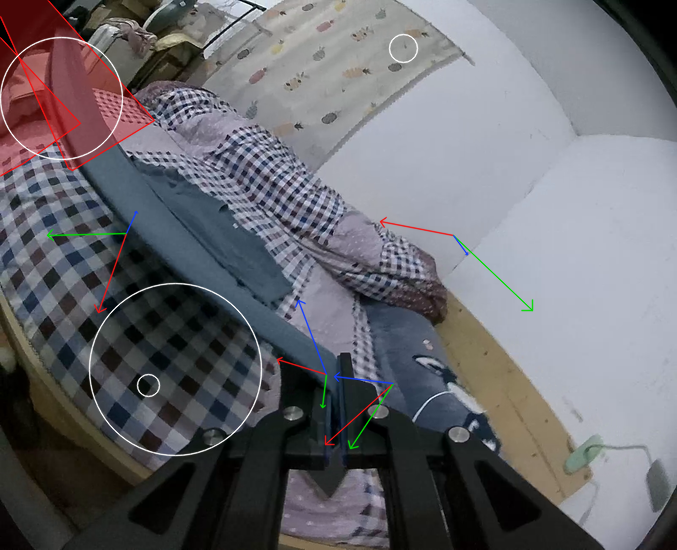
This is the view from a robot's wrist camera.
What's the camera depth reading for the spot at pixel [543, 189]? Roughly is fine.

Approx. 130 cm

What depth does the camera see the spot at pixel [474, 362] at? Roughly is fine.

Approx. 91 cm

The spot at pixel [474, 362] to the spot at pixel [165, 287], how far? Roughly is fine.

Approx. 104 cm

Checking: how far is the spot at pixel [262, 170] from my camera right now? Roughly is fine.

Approx. 100 cm

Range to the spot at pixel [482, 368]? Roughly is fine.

Approx. 86 cm

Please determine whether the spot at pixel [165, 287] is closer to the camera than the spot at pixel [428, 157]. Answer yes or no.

Yes

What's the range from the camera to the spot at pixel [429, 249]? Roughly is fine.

Approx. 161 cm

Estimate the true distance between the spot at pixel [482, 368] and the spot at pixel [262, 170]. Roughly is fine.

Approx. 120 cm

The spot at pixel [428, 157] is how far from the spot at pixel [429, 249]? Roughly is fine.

Approx. 61 cm

